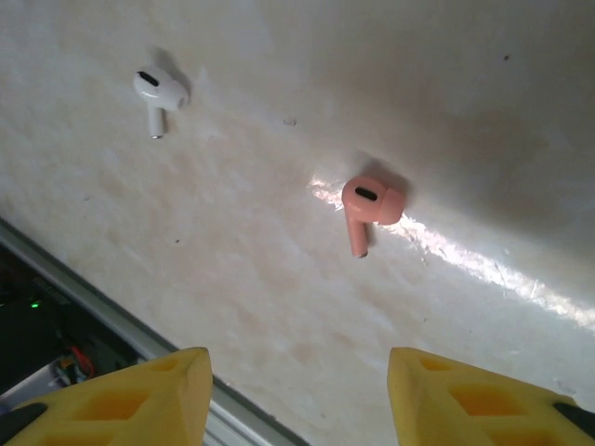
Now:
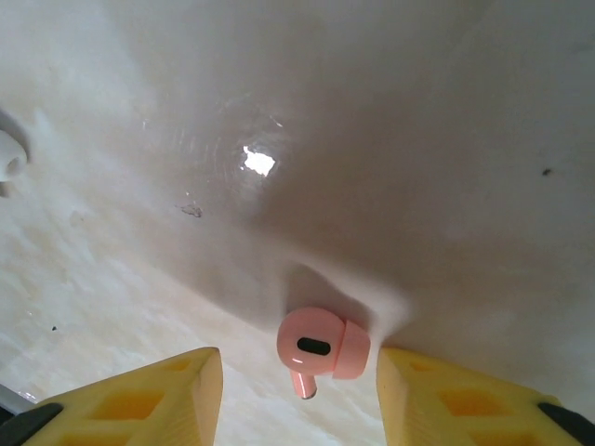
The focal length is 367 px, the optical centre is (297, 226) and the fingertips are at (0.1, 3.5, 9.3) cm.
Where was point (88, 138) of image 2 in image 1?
[230, 80]
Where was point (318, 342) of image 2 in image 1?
[368, 192]
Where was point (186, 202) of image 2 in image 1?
[286, 115]
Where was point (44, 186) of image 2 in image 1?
[194, 119]
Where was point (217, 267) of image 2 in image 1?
[304, 164]
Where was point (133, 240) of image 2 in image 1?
[248, 152]
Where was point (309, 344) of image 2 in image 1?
[363, 191]
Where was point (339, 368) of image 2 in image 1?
[383, 212]
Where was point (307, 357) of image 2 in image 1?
[361, 201]
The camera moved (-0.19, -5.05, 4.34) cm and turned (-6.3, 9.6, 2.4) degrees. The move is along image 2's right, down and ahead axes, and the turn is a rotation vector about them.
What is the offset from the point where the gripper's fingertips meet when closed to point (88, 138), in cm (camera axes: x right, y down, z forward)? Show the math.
Match in image 1: (230, 80)
Lens distortion: small
Corrected for the turn = (230, 80) rotated by (6.3, -9.6, -2.4) degrees = (150, 27)
Shift in y = 27 - 138 = -111 px
Pixels from centre = 27 - 226 = -199 px
Depth = (focal length × move down - pixels from centre × move ahead) / shift = (367 × (-5.05) - (-199) × 4.34) / (-111) = (-1853.35 - (-863.66)) / (-111) = -989.69 / (-111) = 8.9 cm
Right of the camera = (x - centre x) × depth / focal length = (88 - 297) × 8.9 / 367 = -5.1 cm
Down from the camera = (y - centre y) × depth / focal length = (138 - 226) × 8.9 / 367 = -2.1 cm
From the fingertips = (right, down, depth) - fingertips = (-5.1, -2.1, 8.9) - (0.1, 3.5, 9.3) = (-5.2, -5.6, -0.4) cm
Between the fingers? no
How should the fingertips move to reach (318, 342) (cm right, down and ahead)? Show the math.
Match in image 1: (368, 192)
Lens distortion: small
Corrected for the turn = (368, 192) rotated by (6.3, -9.6, -2.4) degrees = (304, 150)
Shift in y = 150 - 342 = -192 px
Pixels from centre = 150 - 226 = -76 px
Depth = (focal length × move down - pixels from centre × move ahead) / shift = (367 × (-5.05) - (-76) × 4.34) / (-192) = (-1853.35 - (-329.84)) / (-192) = -1523.51 / (-192) = 7.9 cm
Right of the camera = (x - centre x) × depth / focal length = (318 - 297) × 7.9 / 367 = 0.5 cm
Down from the camera = (y - centre y) × depth / focal length = (342 - 226) × 7.9 / 367 = 2.5 cm
From the fingertips = (right, down, depth) - fingertips = (0.5, 2.5, 7.9) - (0.1, 3.5, 9.3) = (0.4, -1.0, -1.4) cm
Between the fingers? maybe
